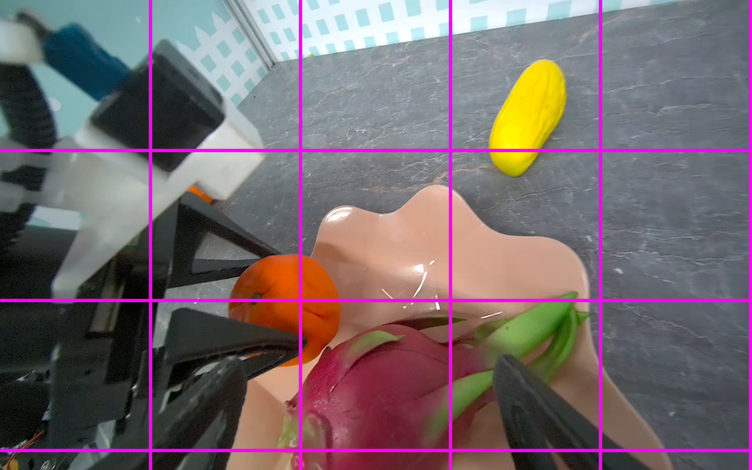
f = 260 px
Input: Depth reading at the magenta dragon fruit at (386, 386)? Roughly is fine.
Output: around 5 in
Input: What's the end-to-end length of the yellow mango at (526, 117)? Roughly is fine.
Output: around 5 in
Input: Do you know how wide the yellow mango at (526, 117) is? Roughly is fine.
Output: around 2 in
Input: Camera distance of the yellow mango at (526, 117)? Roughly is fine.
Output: around 10 in
